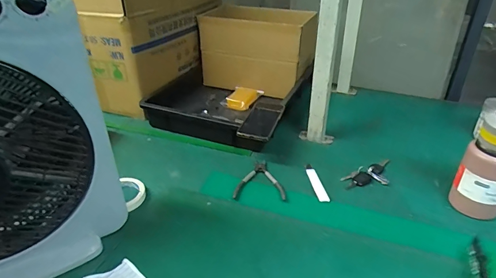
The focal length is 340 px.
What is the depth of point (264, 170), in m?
0.745
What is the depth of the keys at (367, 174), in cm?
76.4
